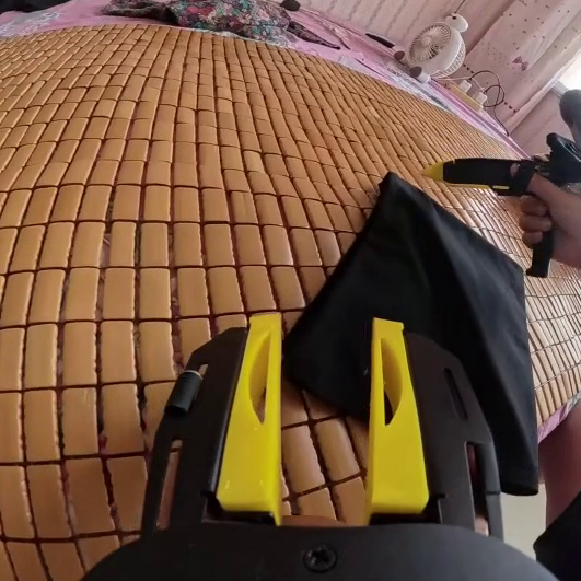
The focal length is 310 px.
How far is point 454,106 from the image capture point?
93.6cm

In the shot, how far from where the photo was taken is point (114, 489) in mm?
127

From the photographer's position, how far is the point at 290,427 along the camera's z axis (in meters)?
0.18

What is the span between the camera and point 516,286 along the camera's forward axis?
34.4 cm

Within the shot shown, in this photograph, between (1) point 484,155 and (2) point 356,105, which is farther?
(1) point 484,155

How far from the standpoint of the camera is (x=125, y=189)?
234 millimetres

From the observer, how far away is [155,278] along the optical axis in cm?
20.4

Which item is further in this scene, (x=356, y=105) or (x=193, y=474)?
(x=356, y=105)

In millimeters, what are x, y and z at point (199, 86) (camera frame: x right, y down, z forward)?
(-136, -286, 378)

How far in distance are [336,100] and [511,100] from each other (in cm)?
171.0

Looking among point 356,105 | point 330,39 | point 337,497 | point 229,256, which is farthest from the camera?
point 330,39

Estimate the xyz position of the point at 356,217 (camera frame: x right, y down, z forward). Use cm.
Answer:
(6.7, -7.7, 31.2)

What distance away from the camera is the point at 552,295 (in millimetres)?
408

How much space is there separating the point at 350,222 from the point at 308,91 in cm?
33.5

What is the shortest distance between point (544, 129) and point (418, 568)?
2232 millimetres

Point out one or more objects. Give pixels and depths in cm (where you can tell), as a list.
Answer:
- black t-shirt (427, 295)
- small fan (439, 44): 86.8 cm
- floral garment (213, 9)
- bamboo mat (77, 217): 20.6 cm

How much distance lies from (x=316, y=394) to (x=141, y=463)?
114mm

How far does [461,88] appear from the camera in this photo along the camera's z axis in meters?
1.11
